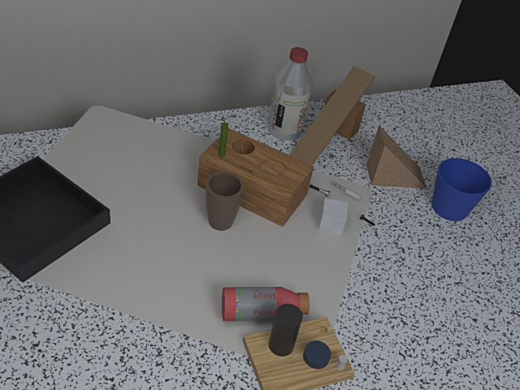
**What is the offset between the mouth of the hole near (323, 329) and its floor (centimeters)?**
0.4 centimetres

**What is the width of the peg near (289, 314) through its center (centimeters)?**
3.4 centimetres

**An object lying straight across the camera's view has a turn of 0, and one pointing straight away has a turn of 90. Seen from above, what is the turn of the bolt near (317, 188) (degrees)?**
28 degrees

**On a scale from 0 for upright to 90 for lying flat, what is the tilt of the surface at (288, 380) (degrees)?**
90 degrees

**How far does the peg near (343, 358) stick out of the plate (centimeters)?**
2.0 centimetres

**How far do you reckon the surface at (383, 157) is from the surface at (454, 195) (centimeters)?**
13.0 centimetres

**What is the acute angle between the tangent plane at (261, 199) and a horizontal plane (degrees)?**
90 degrees

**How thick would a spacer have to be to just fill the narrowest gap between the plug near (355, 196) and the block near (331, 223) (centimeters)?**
5.0 centimetres

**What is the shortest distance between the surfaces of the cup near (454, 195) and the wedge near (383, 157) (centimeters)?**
2.2 centimetres

